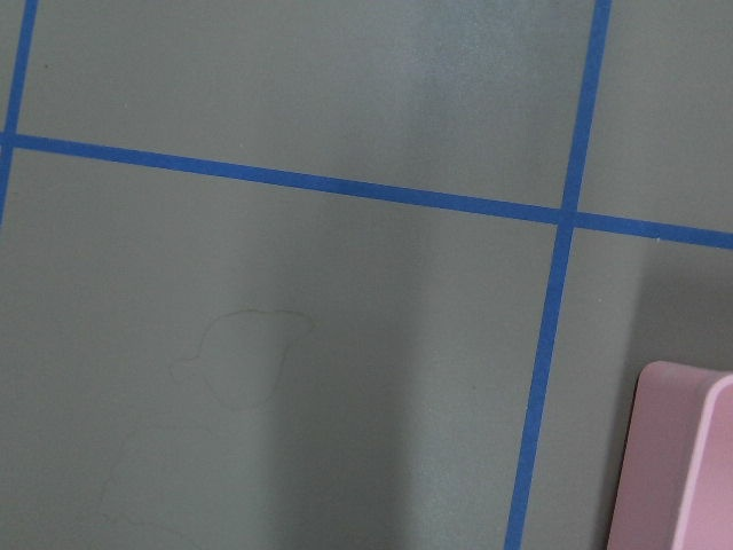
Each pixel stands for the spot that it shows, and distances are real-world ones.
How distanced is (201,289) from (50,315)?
0.378ft

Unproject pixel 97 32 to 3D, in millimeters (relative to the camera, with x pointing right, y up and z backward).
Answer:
(-193, 172, -378)

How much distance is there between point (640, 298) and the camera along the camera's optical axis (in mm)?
330

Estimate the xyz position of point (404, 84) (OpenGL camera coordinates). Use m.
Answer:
(0.024, 0.125, -0.350)

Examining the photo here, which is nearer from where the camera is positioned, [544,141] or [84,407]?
[544,141]

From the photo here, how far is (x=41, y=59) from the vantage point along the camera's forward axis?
1.258ft

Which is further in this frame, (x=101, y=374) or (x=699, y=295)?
(x=101, y=374)

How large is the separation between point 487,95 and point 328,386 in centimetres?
21.8

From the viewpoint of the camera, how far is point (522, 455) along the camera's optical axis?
33.9cm

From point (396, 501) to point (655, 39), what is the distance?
338 mm

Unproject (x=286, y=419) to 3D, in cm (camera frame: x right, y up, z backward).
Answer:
(-5.5, -9.9, -35.9)

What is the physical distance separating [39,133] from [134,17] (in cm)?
10.8

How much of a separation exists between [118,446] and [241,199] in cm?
19.4

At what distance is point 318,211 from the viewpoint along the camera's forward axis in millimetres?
357

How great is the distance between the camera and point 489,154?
34.3 centimetres

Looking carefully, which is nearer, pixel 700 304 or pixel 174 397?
pixel 700 304

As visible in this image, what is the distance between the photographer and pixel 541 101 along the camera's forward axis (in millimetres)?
339

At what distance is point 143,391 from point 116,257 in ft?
0.32

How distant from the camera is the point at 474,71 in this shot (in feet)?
1.13

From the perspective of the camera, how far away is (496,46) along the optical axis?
1.124 feet

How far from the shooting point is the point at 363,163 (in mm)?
353
